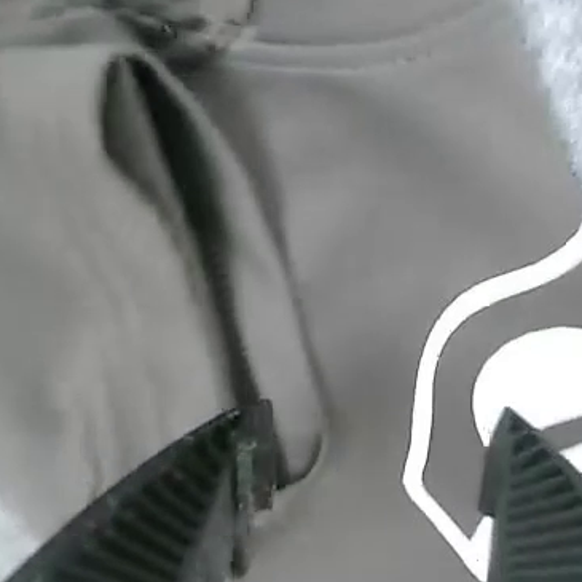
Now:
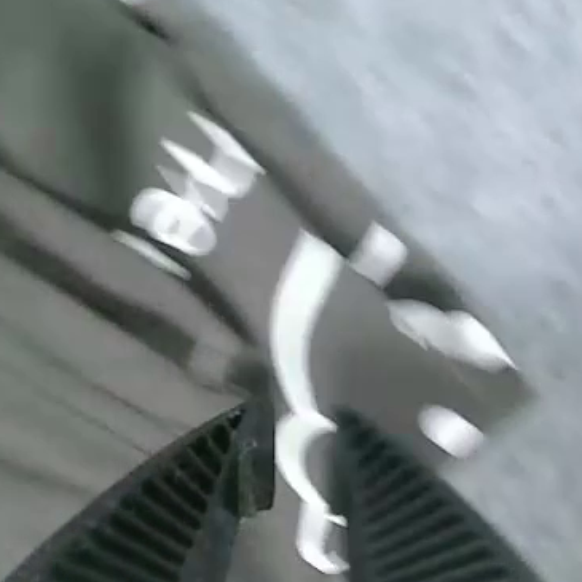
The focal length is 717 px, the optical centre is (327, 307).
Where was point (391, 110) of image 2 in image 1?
out of view
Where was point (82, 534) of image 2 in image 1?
on the gripper
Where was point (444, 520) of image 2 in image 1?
on the gripper
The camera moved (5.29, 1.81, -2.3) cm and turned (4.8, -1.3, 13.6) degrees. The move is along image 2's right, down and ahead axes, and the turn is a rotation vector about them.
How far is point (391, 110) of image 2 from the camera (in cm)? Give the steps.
Match in image 1: out of view, so can't triangulate
Depth by eye ≈ 17.8 cm
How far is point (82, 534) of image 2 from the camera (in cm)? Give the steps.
Match in image 1: it moves with the camera, so can't triangulate
Depth by eye ≈ 9.5 cm
